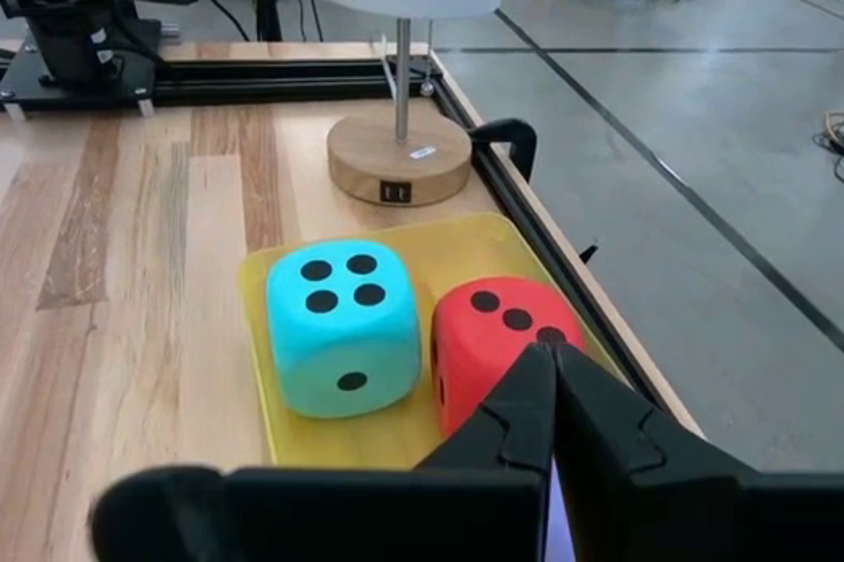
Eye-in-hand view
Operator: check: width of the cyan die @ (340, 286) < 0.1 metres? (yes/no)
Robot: yes
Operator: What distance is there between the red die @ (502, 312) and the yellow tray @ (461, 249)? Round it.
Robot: Around 17 centimetres.
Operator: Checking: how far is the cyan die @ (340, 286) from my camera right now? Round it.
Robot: The cyan die @ (340, 286) sits about 30 centimetres away.
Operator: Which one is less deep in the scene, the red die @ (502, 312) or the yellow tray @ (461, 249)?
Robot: The closer one is the red die.
